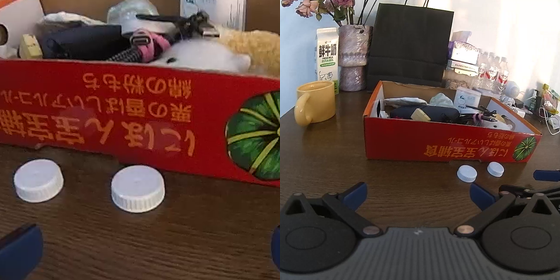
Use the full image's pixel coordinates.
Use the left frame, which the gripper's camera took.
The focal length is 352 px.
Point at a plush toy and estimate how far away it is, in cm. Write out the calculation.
Pixel: (232, 55)
Edges: (166, 51), (249, 58)
Apparent size = √((249 − 166)² + (58 − 51)²) = 83 px
Physical size ≈ 5.3 cm
Distance = focal length × physical size ÷ apparent size = 352 × 5.3 ÷ 83 = 22.5 cm
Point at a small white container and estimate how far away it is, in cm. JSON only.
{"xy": [212, 0], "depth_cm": 30.5}
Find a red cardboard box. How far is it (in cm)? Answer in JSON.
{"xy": [110, 124], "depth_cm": 20.4}
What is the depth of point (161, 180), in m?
0.198
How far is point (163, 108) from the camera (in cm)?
18.7
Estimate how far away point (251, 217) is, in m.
0.186
